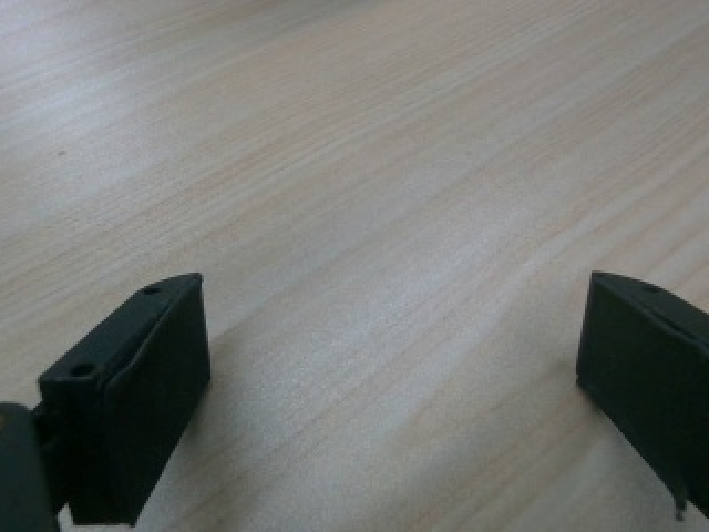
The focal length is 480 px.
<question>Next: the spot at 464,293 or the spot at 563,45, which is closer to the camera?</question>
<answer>The spot at 464,293.</answer>
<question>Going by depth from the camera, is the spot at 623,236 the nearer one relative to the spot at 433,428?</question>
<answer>No.</answer>
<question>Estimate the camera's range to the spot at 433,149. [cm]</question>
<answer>13.9 cm.</answer>
